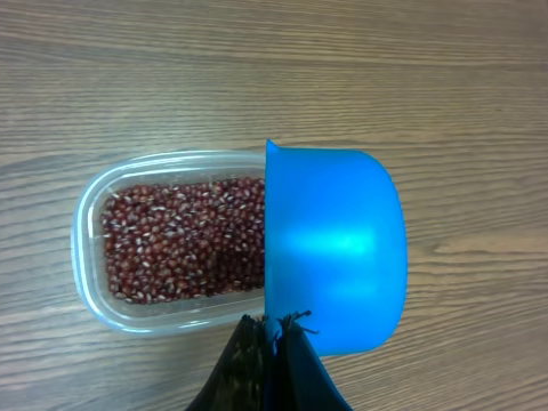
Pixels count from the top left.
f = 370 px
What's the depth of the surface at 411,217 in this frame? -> about 15.1 inches
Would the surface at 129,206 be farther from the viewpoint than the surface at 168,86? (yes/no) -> no
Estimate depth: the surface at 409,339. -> about 14.4 inches
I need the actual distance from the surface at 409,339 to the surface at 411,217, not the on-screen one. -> about 4.8 inches
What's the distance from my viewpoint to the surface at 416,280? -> about 14.8 inches
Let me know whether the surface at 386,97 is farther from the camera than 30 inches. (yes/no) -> no
